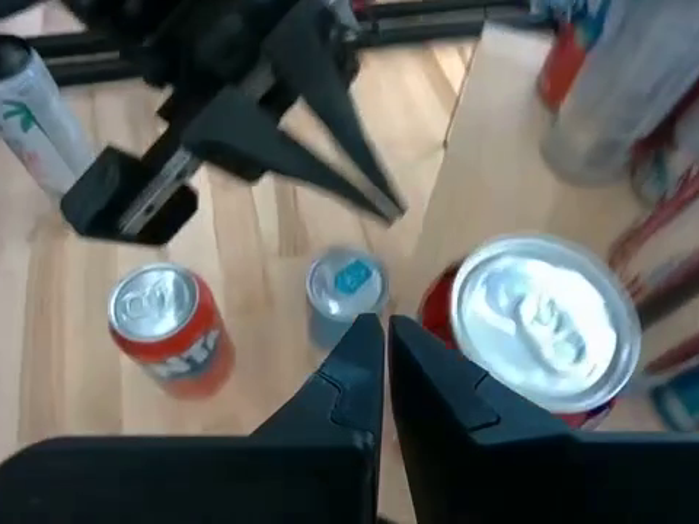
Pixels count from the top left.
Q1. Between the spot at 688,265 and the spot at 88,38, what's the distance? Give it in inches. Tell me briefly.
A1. The distance of the spot at 688,265 from the spot at 88,38 is about 25.8 inches.

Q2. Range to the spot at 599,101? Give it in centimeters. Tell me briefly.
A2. Looking through the camera, the spot at 599,101 is about 27.4 centimeters away.

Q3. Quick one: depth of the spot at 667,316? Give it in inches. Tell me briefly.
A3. The spot at 667,316 lies at roughly 7.1 inches from the camera.

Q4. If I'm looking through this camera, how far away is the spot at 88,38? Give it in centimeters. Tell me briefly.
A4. Measured from the camera, the spot at 88,38 is 56.8 centimeters away.

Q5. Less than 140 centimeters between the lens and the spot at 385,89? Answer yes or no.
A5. Yes.

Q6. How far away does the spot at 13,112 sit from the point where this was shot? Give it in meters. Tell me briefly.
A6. The spot at 13,112 has a depth from the camera of 0.351 meters.

